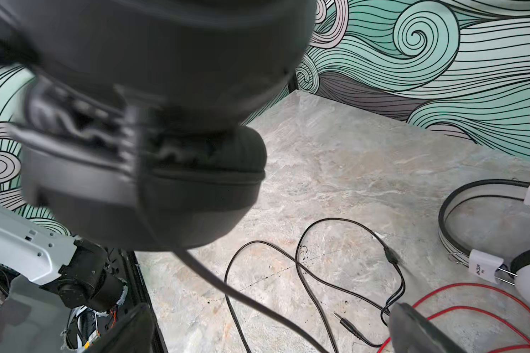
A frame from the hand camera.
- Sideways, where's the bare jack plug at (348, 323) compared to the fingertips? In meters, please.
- Right by 0.121 m
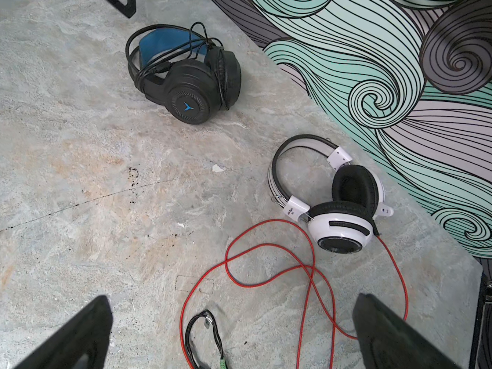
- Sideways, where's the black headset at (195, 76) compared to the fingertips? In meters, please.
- Left by 0.054 m
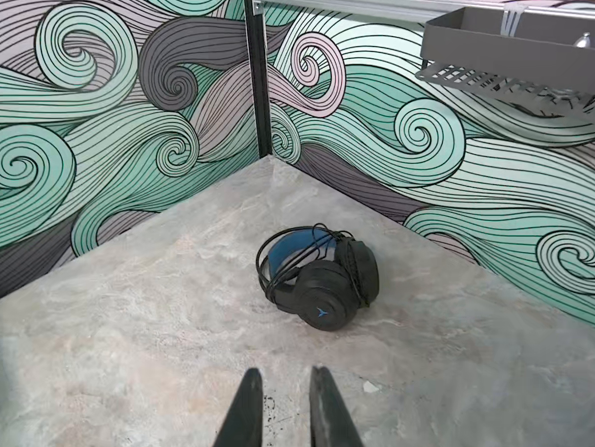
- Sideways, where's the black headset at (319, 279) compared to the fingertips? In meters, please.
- Right by 0.054 m
